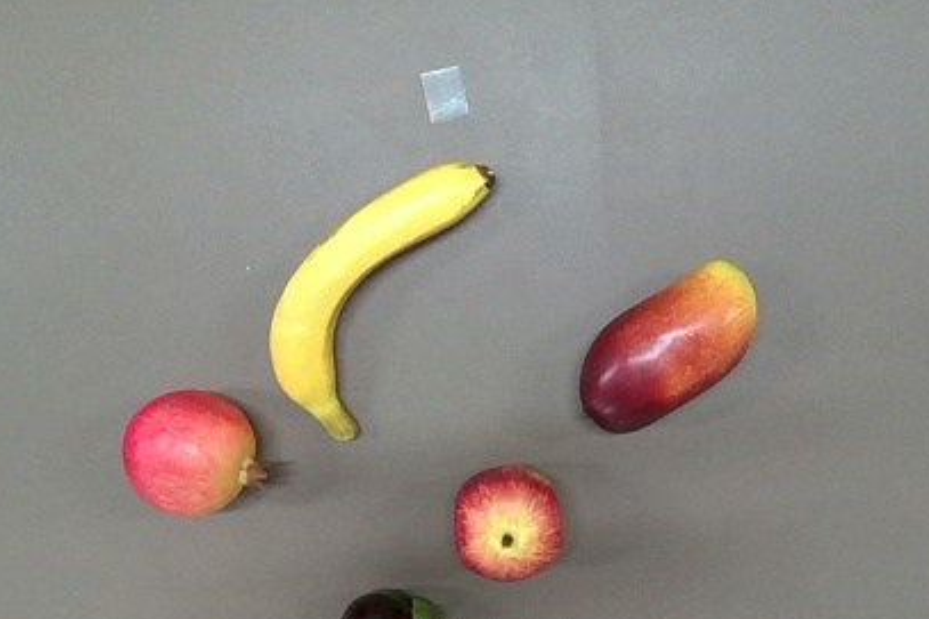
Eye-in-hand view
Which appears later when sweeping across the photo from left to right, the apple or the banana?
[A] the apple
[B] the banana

A

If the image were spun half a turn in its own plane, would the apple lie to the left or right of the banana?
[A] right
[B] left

B

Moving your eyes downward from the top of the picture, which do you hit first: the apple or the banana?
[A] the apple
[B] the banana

B

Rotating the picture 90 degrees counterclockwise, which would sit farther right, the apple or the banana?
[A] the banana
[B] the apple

B

